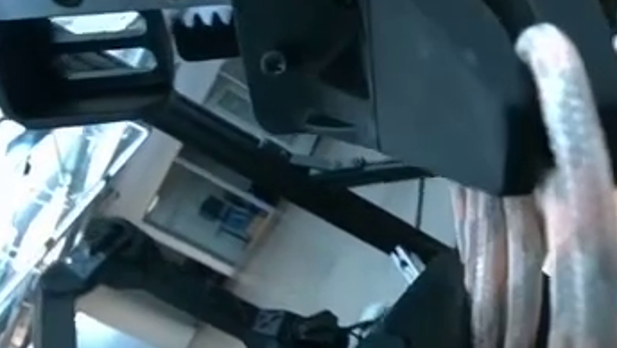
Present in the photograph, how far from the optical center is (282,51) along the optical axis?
0.116 meters

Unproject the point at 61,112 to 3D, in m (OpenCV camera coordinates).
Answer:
(-0.056, -0.014, 0.146)

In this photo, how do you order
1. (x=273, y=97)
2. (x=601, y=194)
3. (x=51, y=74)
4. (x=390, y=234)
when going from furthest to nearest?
(x=390, y=234) > (x=51, y=74) > (x=273, y=97) > (x=601, y=194)

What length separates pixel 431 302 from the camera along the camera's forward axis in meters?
0.079

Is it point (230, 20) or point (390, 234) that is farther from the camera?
point (390, 234)

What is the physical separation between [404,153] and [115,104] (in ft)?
0.288

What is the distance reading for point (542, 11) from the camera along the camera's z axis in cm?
6.6

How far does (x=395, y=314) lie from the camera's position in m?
0.076

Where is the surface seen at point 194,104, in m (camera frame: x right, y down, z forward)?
(-0.108, -0.068, 0.602)

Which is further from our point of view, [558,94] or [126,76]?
[126,76]

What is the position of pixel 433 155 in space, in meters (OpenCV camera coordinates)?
(0.016, -0.002, 0.074)

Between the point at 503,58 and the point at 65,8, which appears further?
the point at 65,8

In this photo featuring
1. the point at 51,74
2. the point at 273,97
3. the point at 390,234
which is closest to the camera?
the point at 273,97

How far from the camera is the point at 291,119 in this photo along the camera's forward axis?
0.123 meters

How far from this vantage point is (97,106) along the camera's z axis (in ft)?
0.481

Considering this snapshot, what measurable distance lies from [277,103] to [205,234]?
12.104 ft

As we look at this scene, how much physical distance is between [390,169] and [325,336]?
0.932 feet

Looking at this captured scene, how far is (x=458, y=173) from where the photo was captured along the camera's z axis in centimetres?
6.8

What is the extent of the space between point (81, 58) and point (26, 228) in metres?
3.639

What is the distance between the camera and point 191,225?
146.93 inches

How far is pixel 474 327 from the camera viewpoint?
7.5 cm

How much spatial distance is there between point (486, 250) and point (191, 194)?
3.751 meters

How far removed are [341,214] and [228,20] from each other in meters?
0.510
